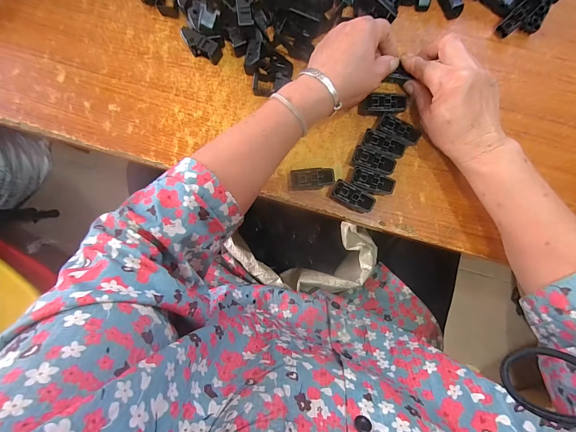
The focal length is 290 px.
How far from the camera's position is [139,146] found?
1.183ft

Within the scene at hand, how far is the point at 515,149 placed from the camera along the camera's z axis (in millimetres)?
279

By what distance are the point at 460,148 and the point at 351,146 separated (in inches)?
4.63

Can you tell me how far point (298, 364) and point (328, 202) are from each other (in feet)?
0.591

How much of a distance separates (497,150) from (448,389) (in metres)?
0.228

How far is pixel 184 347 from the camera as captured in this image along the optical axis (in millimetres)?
198

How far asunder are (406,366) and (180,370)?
217 mm

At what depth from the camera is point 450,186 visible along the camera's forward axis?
13.65 inches

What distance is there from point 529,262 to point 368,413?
20.5 centimetres

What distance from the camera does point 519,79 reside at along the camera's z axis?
0.357 m

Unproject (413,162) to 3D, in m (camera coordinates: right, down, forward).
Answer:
(0.153, -0.065, 0.352)

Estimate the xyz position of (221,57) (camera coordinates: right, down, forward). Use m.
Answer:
(-0.082, -0.196, 0.368)

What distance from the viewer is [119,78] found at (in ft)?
1.213

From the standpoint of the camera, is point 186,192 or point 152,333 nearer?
point 152,333

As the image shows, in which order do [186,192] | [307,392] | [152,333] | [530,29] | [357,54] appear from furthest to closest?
[530,29]
[357,54]
[186,192]
[307,392]
[152,333]

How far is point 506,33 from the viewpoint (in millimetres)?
355

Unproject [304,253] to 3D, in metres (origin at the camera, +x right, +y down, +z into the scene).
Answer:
(0.033, 0.072, 0.567)

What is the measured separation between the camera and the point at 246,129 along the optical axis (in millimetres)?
270

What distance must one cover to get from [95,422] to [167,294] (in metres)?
0.085

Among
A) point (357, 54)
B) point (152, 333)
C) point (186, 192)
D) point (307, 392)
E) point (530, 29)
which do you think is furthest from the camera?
point (530, 29)

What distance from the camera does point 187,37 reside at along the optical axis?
1.159 feet

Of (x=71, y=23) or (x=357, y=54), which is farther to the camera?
(x=71, y=23)

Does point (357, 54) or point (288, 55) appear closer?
point (357, 54)
